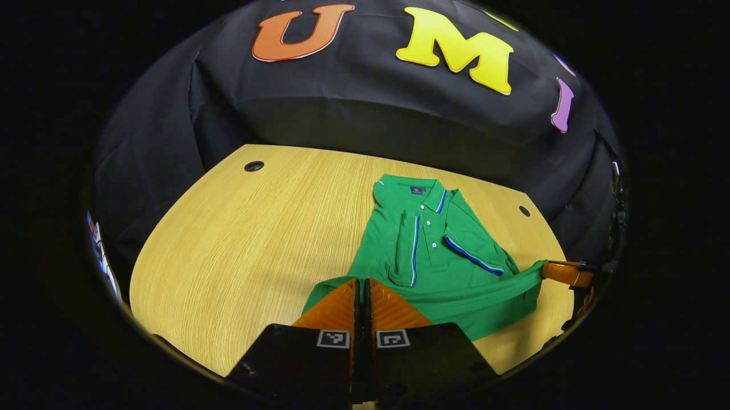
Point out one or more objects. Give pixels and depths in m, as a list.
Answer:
- wooden tabletop (239, 250): 0.223 m

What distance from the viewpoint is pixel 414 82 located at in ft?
1.070

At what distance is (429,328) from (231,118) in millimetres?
690

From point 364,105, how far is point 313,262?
1.344 feet

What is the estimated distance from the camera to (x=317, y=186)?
36.0 centimetres

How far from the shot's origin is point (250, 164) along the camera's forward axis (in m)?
0.392

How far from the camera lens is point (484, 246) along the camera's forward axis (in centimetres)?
27.3

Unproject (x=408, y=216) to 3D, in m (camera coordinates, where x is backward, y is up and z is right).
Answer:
(-0.306, -0.013, 0.076)

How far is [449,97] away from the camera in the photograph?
13.17 inches

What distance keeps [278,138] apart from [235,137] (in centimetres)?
18.1

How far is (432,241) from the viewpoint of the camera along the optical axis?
0.913 ft

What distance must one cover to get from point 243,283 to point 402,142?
0.494m

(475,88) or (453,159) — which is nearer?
(475,88)

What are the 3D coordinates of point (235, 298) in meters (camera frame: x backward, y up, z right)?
(-0.168, -0.132, -0.168)

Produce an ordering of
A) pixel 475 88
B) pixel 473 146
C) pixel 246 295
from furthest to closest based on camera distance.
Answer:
pixel 473 146 → pixel 475 88 → pixel 246 295

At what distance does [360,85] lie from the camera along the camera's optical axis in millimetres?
348

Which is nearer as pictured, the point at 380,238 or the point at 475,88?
the point at 380,238

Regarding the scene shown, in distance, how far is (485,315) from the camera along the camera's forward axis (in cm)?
17.4
